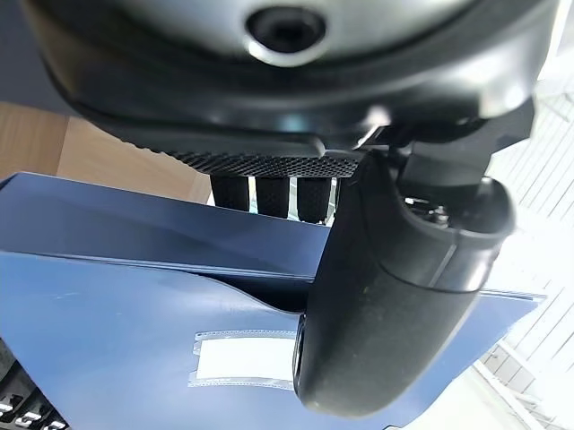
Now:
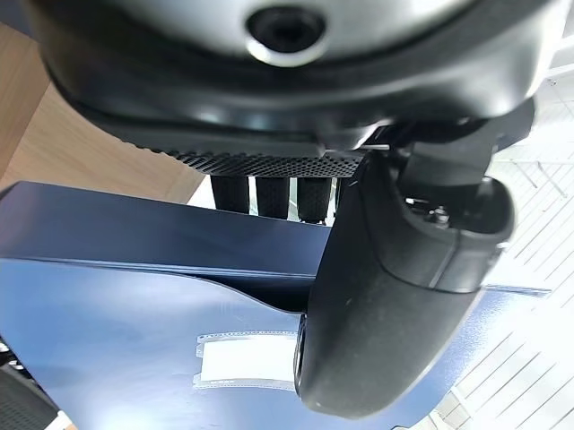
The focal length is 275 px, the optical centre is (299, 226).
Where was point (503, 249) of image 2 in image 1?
on the gripper
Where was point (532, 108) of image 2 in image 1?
on the gripper
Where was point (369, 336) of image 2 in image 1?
on the gripper
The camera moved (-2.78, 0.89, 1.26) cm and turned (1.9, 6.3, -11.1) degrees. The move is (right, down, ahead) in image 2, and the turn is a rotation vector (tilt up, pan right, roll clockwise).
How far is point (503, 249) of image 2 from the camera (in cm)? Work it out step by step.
Same point in image 1: it moves with the camera, so can't triangulate
Estimated depth ≈ 6.0 cm
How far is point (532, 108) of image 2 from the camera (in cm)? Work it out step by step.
Same point in image 1: it moves with the camera, so can't triangulate
Estimated depth ≈ 6.0 cm
